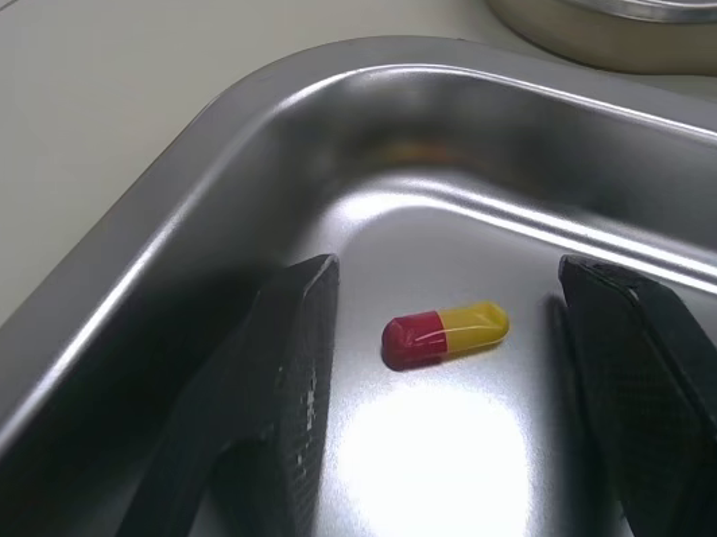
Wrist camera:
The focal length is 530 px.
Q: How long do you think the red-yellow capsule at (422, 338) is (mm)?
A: 23 millimetres
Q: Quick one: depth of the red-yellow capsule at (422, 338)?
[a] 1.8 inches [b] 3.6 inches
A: b
